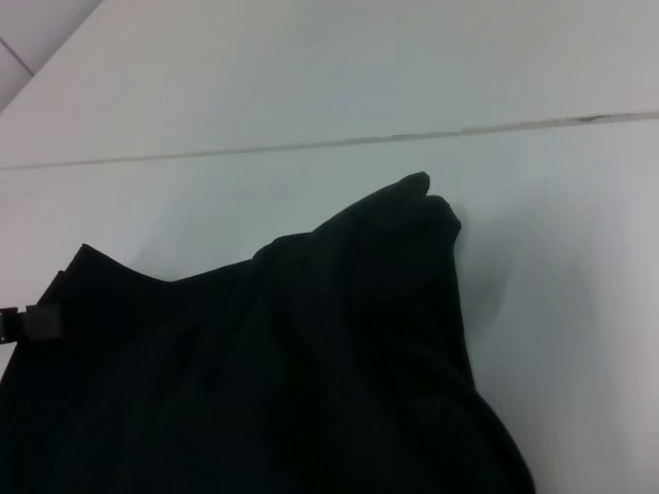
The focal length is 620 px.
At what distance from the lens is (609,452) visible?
8.75 inches

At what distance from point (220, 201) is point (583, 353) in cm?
26.8

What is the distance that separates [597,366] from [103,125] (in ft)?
1.71

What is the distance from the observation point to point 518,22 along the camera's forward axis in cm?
41.2

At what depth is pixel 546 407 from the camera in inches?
9.53

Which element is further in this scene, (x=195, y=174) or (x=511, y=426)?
(x=195, y=174)

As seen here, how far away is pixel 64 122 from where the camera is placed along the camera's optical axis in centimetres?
66.5

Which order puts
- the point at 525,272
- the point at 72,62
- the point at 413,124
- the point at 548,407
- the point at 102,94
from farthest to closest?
the point at 72,62 → the point at 102,94 → the point at 413,124 → the point at 525,272 → the point at 548,407

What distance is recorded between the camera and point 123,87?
0.65 metres

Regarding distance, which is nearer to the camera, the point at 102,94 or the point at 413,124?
the point at 413,124

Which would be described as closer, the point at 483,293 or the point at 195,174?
the point at 483,293

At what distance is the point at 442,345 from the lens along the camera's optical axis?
27.1 centimetres

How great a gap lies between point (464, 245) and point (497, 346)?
61 millimetres

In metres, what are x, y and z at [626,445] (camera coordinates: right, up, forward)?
(0.102, -0.069, 0.221)

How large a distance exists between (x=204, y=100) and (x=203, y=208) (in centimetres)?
15.0

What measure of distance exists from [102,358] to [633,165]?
0.28 metres

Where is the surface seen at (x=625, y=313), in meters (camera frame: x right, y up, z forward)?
(0.116, -0.026, 0.252)

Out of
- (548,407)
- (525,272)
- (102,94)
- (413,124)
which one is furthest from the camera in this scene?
(102,94)

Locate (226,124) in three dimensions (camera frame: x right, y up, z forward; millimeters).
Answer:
(-88, 100, 503)

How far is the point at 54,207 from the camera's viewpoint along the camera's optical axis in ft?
1.79

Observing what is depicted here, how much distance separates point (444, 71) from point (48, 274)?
12.81 inches

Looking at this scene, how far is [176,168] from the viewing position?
0.49 metres

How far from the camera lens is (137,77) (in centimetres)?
65.4
